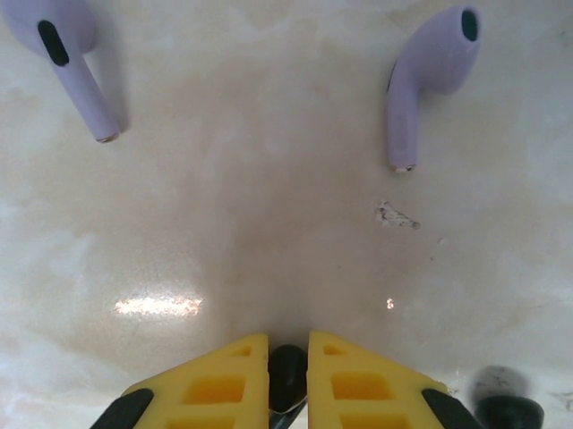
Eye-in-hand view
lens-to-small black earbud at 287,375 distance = 3 inches
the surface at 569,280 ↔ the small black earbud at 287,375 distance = 3 inches
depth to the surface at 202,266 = 4 inches
